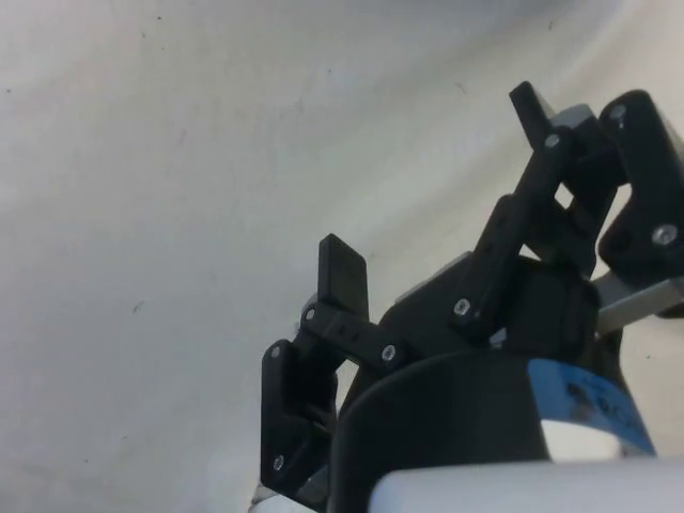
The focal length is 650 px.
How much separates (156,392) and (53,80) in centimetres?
32.1

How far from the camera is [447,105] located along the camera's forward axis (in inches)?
21.04

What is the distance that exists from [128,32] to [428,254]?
1.026 feet

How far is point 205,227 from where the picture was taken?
0.581 metres

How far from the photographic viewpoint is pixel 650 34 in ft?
1.680

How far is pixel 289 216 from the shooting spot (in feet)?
1.901

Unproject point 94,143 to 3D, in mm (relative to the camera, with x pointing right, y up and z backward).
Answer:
(-206, 102, -539)

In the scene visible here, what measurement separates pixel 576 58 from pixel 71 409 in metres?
0.586

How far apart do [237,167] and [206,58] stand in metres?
0.091

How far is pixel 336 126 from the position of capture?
21.24 inches

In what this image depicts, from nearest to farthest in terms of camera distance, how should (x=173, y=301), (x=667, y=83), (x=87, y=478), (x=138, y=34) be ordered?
(x=138, y=34) → (x=667, y=83) → (x=173, y=301) → (x=87, y=478)

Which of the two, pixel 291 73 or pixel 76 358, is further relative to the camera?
pixel 76 358

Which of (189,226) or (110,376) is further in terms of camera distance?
(110,376)

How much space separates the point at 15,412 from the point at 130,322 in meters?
0.174

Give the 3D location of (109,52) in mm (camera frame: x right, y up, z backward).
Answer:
(-181, 166, -505)

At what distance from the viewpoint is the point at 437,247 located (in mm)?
602

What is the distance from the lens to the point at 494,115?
54.1 cm

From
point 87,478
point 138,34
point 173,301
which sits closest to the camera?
point 138,34

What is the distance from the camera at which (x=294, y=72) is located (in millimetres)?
517

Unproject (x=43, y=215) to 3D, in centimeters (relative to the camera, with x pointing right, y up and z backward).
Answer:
(-26.1, 4.6, -56.9)

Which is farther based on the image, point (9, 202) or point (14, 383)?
point (14, 383)

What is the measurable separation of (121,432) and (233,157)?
34.1 centimetres

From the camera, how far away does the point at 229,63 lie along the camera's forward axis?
0.512m
